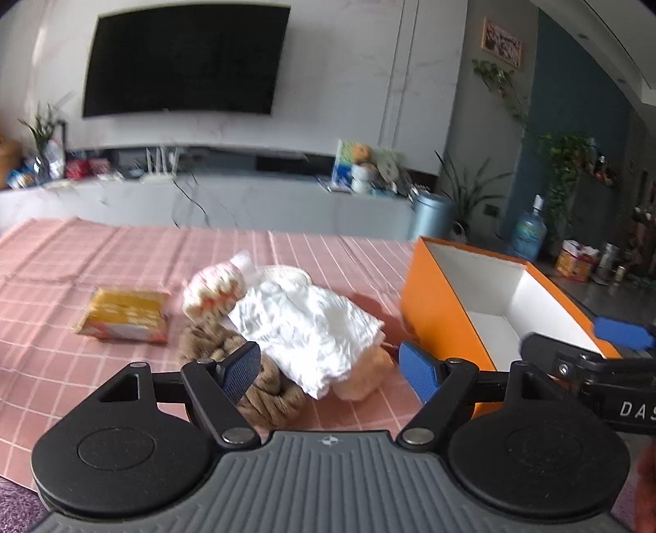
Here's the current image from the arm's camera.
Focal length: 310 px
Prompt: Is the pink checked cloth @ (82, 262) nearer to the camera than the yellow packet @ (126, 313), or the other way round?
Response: the yellow packet

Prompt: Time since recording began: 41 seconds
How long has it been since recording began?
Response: 41 seconds

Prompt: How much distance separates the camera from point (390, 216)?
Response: 5.9ft

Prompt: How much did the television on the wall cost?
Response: The photo can't show what the television cost.

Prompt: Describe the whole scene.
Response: A black gripper reaches over a surface covered with a pink checked cloth, which holds a yellow packet, a pile of soft-looking items with a crumpled white piece on top, and an open box. Behind it is a room with a wall-mounted television, a long ledge with assorted items, and some green plants.

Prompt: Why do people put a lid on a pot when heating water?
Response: A lid keeps heat in, so the water boils sooner.

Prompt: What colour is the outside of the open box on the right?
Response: Orange

